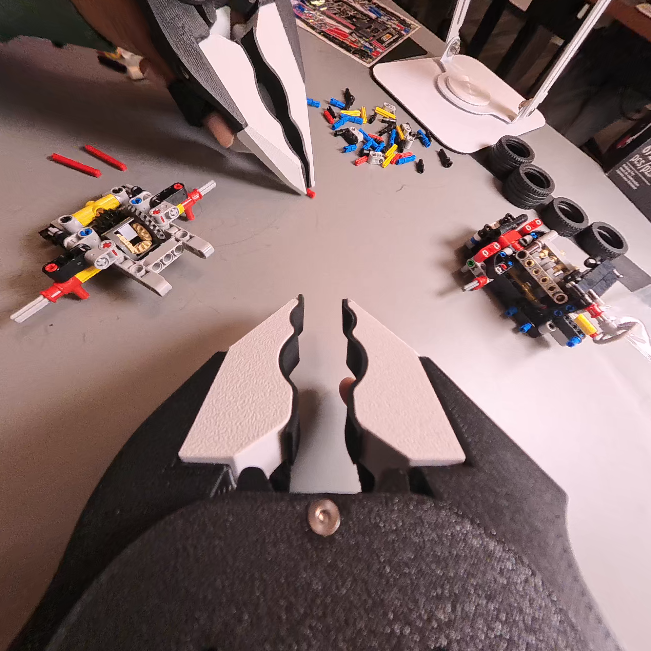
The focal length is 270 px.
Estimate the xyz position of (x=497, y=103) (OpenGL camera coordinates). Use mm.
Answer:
(226, 292, -359)

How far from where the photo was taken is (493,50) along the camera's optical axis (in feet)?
6.922

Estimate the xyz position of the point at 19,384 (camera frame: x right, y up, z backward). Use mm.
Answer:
(-149, -29, -133)

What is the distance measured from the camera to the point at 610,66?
110.9 cm

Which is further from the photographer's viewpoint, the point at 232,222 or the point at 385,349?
the point at 232,222

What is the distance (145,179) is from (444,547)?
0.258 meters

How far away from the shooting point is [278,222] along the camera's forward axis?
210mm

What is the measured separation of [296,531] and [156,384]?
0.131 meters

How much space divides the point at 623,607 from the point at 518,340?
158 mm

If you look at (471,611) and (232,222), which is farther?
(232,222)

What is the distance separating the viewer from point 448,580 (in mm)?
42

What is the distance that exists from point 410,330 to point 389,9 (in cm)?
55.7

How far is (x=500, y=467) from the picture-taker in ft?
0.201

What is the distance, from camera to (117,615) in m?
0.039

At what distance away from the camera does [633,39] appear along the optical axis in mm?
1004

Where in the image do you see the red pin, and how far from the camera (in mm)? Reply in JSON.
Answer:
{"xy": [310, 193], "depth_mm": 226}

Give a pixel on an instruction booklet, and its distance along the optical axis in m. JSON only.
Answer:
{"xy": [355, 28], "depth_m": 0.377}

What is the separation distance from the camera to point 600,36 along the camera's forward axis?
1.065 metres

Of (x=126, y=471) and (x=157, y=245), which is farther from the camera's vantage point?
(x=157, y=245)
